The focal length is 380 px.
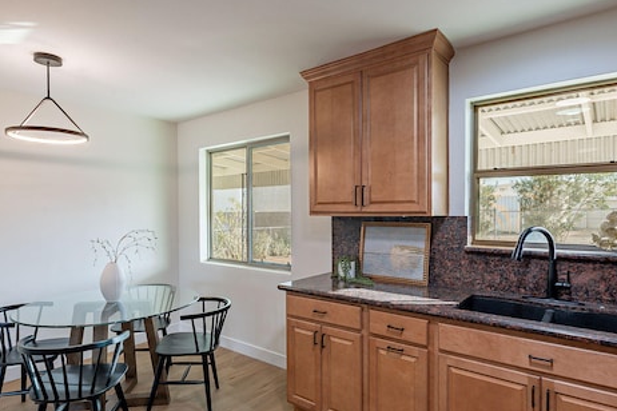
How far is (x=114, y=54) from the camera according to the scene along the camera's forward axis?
2.50 metres

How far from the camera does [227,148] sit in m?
4.14

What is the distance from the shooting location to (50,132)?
7.98 feet

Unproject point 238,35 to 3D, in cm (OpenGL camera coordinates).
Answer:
(-42, 102, -227)

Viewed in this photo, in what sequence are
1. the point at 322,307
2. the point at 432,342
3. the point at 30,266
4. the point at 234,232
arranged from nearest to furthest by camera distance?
the point at 432,342 → the point at 322,307 → the point at 30,266 → the point at 234,232

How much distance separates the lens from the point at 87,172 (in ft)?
12.1

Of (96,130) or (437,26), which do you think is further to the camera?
(96,130)

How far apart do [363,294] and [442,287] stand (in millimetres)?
572

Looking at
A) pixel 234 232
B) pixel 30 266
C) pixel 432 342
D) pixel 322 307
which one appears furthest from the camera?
pixel 234 232

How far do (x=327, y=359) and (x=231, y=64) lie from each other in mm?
2123

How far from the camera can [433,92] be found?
232cm

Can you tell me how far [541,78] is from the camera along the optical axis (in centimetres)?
225

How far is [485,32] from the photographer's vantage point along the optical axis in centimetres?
230

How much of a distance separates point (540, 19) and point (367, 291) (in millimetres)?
1837

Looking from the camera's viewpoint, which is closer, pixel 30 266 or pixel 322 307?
pixel 322 307

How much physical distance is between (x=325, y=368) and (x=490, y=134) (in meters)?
1.87

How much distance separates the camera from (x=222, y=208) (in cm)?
422

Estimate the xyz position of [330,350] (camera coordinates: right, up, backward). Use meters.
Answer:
(0.14, -0.91, -2.36)

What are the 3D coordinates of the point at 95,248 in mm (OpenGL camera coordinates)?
(-2141, -438, -3725)

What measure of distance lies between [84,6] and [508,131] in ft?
8.33

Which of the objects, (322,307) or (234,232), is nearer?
(322,307)

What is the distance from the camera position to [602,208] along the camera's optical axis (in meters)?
2.18

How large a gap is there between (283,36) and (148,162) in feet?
8.38
